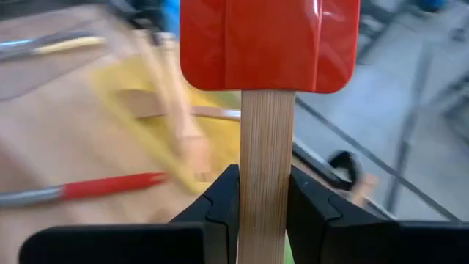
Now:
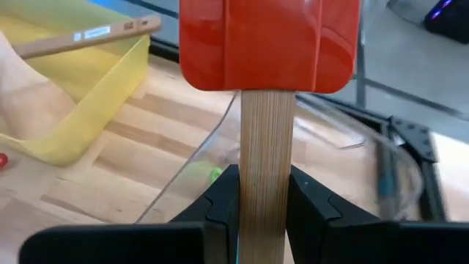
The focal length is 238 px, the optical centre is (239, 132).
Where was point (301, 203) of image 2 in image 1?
on the gripper
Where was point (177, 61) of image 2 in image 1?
hidden
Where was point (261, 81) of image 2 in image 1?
moved
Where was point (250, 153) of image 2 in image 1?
moved
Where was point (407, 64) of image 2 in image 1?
[449, 179]
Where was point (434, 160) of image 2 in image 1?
out of view
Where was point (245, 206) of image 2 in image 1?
moved
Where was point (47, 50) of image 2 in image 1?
[209, 116]
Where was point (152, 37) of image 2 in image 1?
hidden
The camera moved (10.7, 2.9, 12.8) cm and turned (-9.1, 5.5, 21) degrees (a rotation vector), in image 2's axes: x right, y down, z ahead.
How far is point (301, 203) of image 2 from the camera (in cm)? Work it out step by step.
Same point in image 1: it moves with the camera, so can't triangulate
Estimated depth ≈ 7.3 cm
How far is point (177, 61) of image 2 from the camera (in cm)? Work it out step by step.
Same point in image 1: hidden, so can't triangulate
Estimated depth ≈ 35.5 cm
